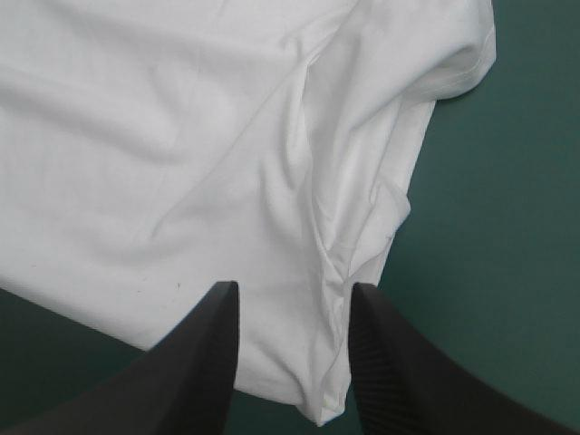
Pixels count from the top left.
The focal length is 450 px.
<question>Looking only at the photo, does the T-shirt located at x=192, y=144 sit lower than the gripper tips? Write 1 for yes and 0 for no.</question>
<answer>0</answer>
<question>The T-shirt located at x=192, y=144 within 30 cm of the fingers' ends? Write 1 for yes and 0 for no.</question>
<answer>1</answer>
